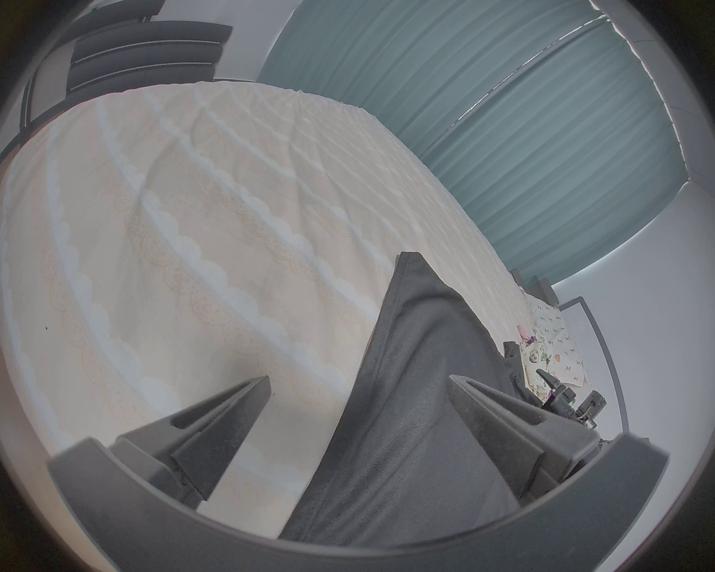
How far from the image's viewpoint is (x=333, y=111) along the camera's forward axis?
19.21 inches

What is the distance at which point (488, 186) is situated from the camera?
1.16 meters

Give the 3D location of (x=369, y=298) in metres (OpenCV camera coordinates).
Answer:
(0.014, 0.012, 0.200)

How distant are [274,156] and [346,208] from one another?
0.400 feet

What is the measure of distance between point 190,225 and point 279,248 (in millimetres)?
75

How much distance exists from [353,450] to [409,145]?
5.357 ft

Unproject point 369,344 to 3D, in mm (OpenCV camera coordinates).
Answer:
(12, 52, 169)

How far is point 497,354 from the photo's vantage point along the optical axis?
341 mm

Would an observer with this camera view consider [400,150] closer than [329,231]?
No

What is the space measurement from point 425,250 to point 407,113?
4.538 ft

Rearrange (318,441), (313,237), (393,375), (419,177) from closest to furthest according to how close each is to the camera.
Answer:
(318,441) < (393,375) < (313,237) < (419,177)

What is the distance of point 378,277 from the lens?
223 millimetres

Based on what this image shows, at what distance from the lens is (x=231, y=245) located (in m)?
0.13

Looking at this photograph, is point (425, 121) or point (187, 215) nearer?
point (187, 215)

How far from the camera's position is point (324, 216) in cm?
21.3

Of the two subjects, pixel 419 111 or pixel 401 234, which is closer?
pixel 401 234

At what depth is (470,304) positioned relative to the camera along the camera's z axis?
1.223 feet

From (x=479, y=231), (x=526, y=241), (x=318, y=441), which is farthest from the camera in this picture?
(x=526, y=241)

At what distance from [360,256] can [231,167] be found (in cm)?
17.6

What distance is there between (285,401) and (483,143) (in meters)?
1.66

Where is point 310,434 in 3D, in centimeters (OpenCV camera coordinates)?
(-3.1, 9.9, 10.9)

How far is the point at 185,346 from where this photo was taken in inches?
3.44

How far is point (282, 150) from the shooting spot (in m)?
0.23
